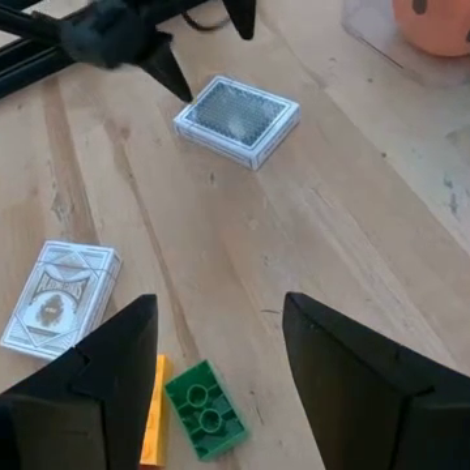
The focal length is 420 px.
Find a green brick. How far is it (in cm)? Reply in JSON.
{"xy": [209, 418], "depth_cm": 24.8}
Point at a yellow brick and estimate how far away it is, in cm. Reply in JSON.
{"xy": [154, 445], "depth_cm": 24.4}
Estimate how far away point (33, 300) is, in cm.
31.9
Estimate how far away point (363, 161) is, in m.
0.326
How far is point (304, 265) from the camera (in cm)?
29.6
